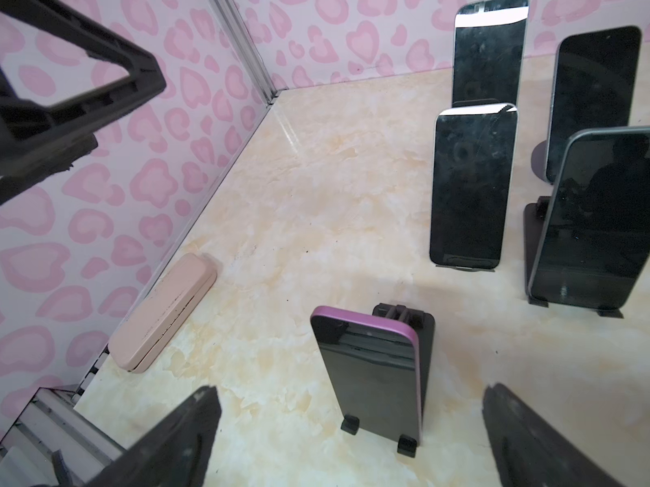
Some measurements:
Question: In which horizontal direction in the image must the small black phone stand at (534, 214) be moved to line up with the gripper?
(a) right
(b) left
Answer: b

Question: To back off from the purple phone, should the gripper slide right or left?
(a) left
(b) right
Answer: a

Question: Getting the pink case at (143, 334) to the purple case at (387, 324) means moving it which way on screen, right or left?
(a) left
(b) right
Answer: b

